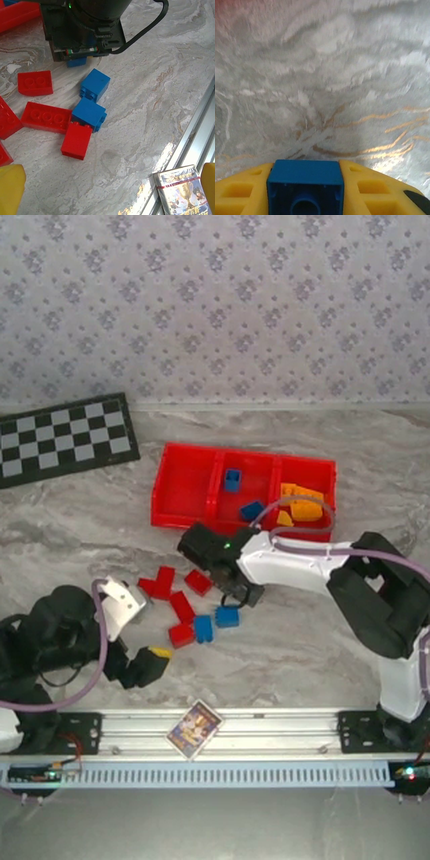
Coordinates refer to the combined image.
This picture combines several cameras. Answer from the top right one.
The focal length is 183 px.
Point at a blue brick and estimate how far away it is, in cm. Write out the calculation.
Location: (305, 186)
Endpoints: (267, 187), (344, 187)
Apparent size = 344 - 267 = 77 px
True size ≈ 3.0 cm
Depth = focal length · true size / apparent size = 183 · 3.0 / 77 = 7.1 cm
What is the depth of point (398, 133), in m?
0.10
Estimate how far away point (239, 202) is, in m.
0.06
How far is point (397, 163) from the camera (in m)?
0.10
